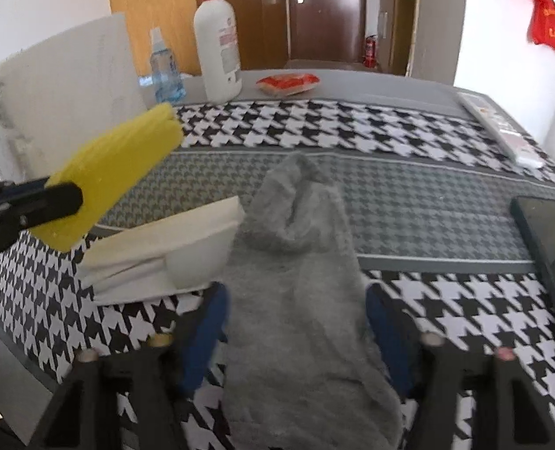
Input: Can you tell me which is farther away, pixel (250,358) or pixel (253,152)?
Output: Pixel (253,152) is the farther one.
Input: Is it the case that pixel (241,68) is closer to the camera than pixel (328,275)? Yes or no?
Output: no
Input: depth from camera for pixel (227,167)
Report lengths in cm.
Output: Close to 22.5 cm.
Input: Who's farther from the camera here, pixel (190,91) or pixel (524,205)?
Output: Pixel (190,91) sits farther back.
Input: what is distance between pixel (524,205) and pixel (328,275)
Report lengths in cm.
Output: Roughly 17.6 cm in a straight line.
